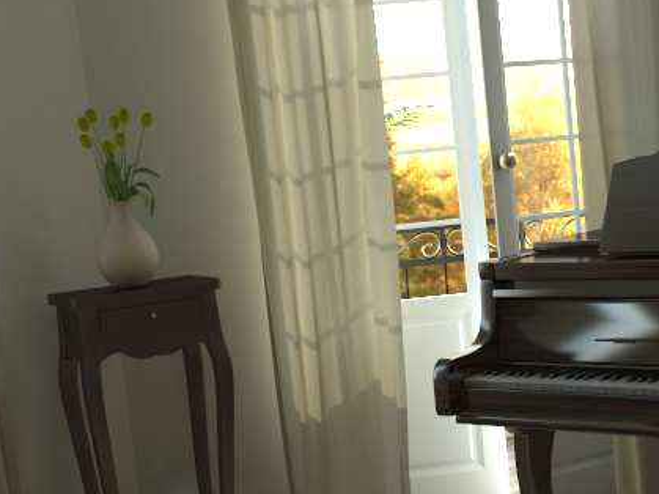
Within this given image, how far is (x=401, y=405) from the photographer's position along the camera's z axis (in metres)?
5.06

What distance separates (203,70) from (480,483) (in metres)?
1.96

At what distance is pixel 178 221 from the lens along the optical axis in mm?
5204

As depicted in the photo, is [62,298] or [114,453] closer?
[62,298]

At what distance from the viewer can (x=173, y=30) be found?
5159 mm

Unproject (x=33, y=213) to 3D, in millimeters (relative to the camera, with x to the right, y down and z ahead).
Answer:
(-1022, -113, 4993)

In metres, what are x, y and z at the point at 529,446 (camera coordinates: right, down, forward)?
(0.59, 0.59, 4.08)

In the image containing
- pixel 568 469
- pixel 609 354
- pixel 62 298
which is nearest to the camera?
pixel 609 354

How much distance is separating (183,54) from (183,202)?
1.74 feet

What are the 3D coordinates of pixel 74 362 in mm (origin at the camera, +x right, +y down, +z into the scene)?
(-876, 403, 4910)

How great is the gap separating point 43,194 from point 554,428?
220 centimetres

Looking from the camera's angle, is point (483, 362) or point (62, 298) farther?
point (62, 298)

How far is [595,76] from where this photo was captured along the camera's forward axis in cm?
494

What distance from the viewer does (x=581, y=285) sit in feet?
12.7

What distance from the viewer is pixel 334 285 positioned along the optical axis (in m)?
5.06

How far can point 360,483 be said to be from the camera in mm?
5162

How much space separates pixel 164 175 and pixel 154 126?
18cm

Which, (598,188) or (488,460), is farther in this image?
(488,460)

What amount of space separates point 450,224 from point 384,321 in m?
0.64

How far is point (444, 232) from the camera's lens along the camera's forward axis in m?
5.54

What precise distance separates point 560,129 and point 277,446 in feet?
5.32

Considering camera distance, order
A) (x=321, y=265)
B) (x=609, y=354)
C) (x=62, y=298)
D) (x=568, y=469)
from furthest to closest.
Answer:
(x=568, y=469)
(x=321, y=265)
(x=62, y=298)
(x=609, y=354)

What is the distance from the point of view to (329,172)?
5.03 meters
